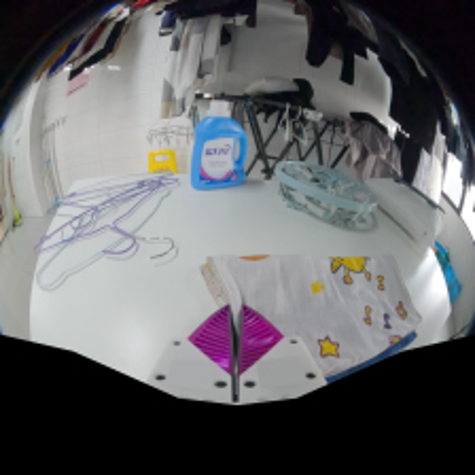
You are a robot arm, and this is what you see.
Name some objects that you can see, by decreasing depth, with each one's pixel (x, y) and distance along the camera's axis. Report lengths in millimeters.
black folding drying rack: [251, 102]; 811 mm
blue detergent bottle: [221, 147]; 407 mm
light blue drying hanger: [346, 202]; 344 mm
white patterned cloth: [348, 310]; 202 mm

